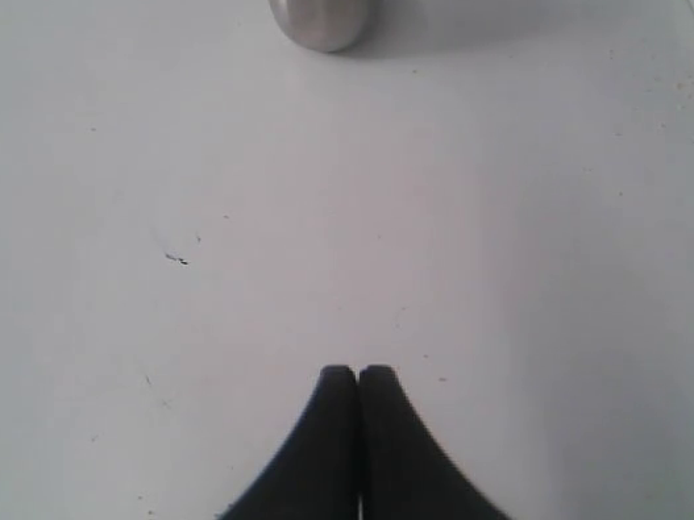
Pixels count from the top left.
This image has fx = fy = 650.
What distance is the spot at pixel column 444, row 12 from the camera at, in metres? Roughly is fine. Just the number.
0.44

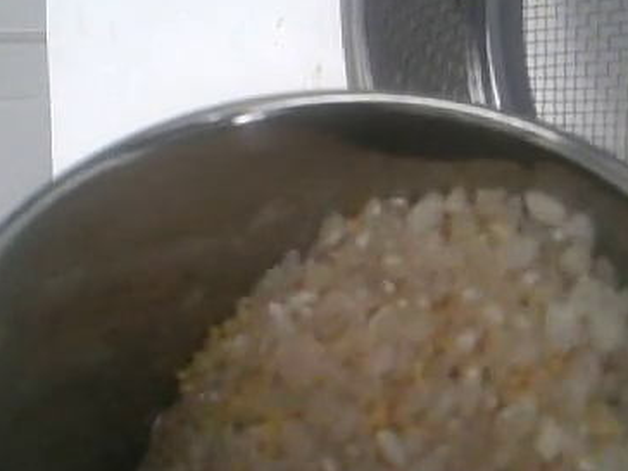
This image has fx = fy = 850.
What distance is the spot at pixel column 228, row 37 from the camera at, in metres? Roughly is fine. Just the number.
0.31

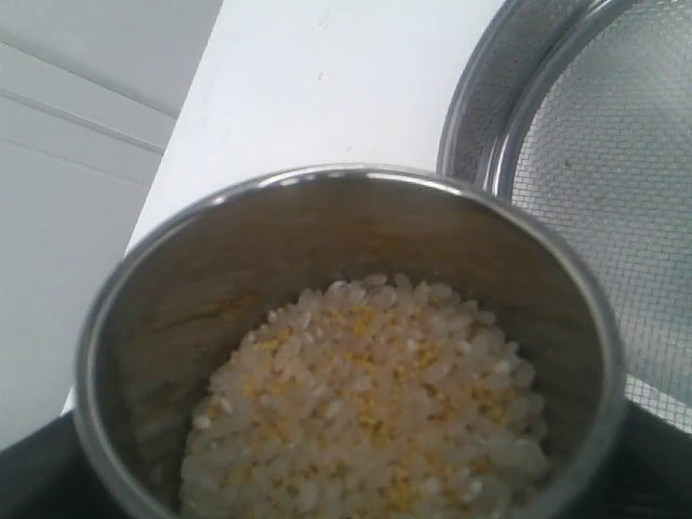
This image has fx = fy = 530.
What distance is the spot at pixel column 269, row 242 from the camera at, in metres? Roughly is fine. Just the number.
0.11

